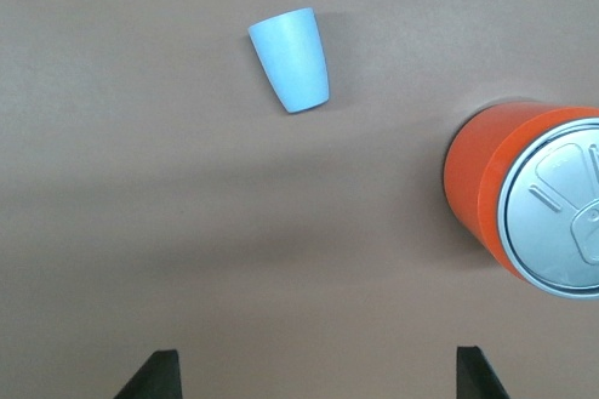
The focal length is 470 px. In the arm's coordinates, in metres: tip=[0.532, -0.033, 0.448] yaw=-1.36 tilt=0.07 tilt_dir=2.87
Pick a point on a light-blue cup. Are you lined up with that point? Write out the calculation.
Light-blue cup: at (286, 39)
Where the gripper would land: (349, 166)
Gap right in the image: about -0.066 m
Gap up in the image: about 0.153 m
Image right, in the arm's axes = (cos(yaw), sin(yaw)) = (cos(-1.36), sin(-1.36)) = (0.209, -0.978)
Image up, in the arm's axes = (-sin(yaw), cos(yaw)) = (0.978, 0.209)
Move = gap right * image right + gap up * image up = -0.066 * (0.209, -0.978) + 0.153 * (0.978, 0.209) = (0.136, 0.097) m
New position = tip + move = (0.532, -0.033) + (0.136, 0.097) = (0.668, 0.064) m
Length of the move = sqrt(0.136^2 + 0.097^2) = 0.167 m
Lined up (within 0.02 m)? 0.167 >= 0.02, so no
